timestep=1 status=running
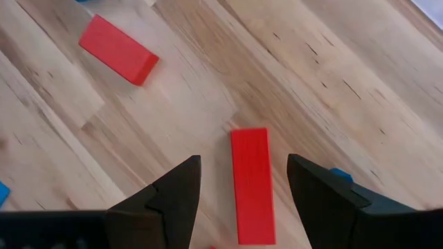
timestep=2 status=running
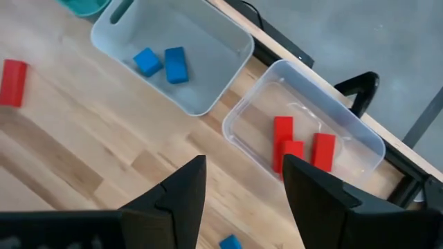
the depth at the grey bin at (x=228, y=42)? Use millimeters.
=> 362 mm
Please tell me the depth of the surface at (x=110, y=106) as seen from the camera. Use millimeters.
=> 372 mm
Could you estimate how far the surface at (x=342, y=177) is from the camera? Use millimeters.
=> 378 mm
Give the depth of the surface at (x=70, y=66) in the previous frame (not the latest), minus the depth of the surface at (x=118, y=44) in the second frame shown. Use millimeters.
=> -153 mm
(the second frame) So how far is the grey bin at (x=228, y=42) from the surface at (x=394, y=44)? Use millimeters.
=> 1377 mm
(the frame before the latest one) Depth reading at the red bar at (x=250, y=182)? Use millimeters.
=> 165 mm
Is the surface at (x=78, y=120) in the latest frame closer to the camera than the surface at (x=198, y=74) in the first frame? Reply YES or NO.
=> NO
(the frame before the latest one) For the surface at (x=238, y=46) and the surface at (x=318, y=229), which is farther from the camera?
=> the surface at (x=238, y=46)
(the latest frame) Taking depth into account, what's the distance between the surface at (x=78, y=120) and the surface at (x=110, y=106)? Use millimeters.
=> 58 mm
